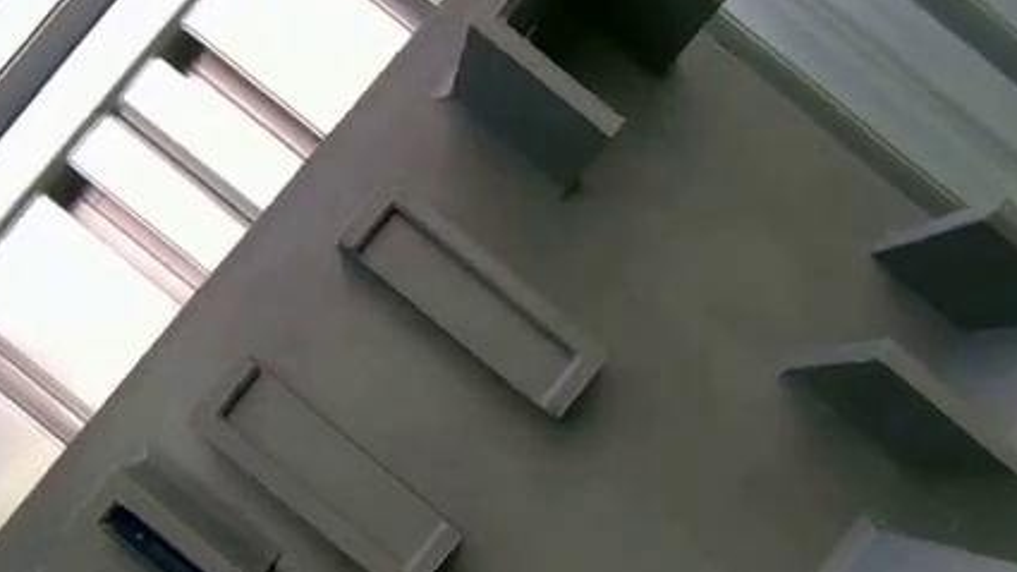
The longest side of the grey slab-shaped fixture located at 400,240 is approximately 57 mm.
The real-world width of the grey slab-shaped fixture located at 400,240 is close to 17 mm.
The grey holder located at 979,376 and the grey slab-shaped fixture located at 400,240 sit about 120 mm from each other.
